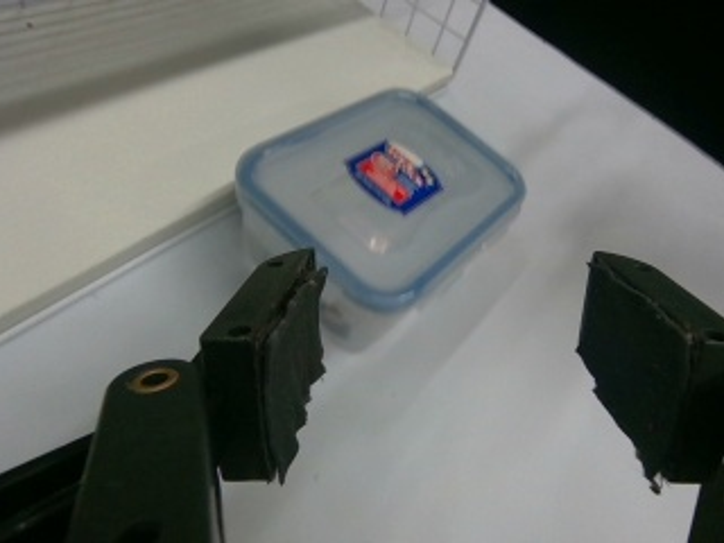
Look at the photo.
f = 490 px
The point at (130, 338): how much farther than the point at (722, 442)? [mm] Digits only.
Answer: 128
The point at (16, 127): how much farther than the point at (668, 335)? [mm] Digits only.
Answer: 152
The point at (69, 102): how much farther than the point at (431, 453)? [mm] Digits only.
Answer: 39
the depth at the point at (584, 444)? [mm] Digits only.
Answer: 220
